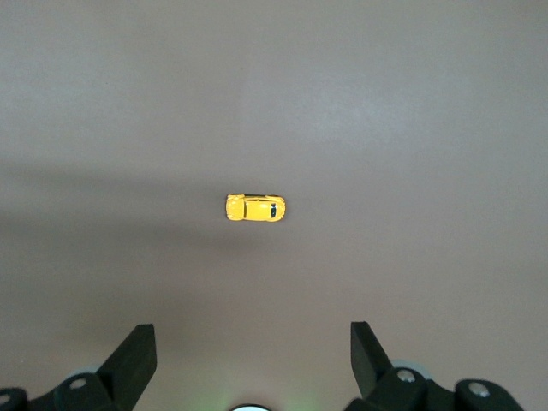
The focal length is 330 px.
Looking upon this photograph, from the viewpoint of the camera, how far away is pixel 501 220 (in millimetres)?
597

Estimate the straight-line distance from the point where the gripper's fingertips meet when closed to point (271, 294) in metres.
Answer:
0.498

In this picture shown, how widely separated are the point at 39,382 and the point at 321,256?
0.653m

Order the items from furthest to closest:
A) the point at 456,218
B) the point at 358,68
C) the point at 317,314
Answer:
the point at 317,314
the point at 456,218
the point at 358,68

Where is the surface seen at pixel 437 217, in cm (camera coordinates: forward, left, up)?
(60.2, -29.4, -2.0)

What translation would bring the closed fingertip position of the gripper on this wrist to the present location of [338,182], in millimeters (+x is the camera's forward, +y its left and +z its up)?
(437, -124, 103)

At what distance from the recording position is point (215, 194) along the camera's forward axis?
61.9 centimetres

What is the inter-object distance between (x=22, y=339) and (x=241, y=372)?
1.504ft

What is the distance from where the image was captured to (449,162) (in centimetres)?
58.2

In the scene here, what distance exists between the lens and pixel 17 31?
22.27 inches

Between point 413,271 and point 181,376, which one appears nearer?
point 413,271

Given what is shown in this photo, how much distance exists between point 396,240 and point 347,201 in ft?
0.390

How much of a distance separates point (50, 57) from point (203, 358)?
0.630 m

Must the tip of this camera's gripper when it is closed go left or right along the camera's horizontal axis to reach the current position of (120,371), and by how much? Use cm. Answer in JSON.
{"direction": "left", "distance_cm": 4.4}

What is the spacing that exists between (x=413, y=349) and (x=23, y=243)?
0.793 meters

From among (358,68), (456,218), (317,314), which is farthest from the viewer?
(317,314)

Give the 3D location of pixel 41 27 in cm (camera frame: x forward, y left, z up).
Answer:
(56.4, 40.3, 30.7)

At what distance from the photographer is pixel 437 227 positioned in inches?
23.84

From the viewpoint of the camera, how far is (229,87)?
0.576 m

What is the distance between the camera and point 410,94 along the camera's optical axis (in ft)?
1.848

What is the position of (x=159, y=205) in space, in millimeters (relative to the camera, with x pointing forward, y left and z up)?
(622, 219, 3)

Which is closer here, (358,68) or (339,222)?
(358,68)

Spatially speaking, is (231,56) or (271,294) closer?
(231,56)

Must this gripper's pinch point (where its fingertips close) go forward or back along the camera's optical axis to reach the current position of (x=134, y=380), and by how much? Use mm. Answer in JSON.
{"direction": "back", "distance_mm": 36}

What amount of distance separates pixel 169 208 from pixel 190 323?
0.778ft

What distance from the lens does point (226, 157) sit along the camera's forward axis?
604mm

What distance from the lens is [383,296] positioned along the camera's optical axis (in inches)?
25.07
